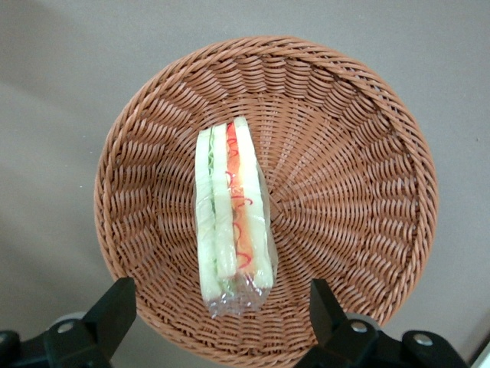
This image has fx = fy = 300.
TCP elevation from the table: 150 mm.
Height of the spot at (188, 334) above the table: 50 mm.
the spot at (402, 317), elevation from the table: 0 mm.
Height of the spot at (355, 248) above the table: 17 mm.
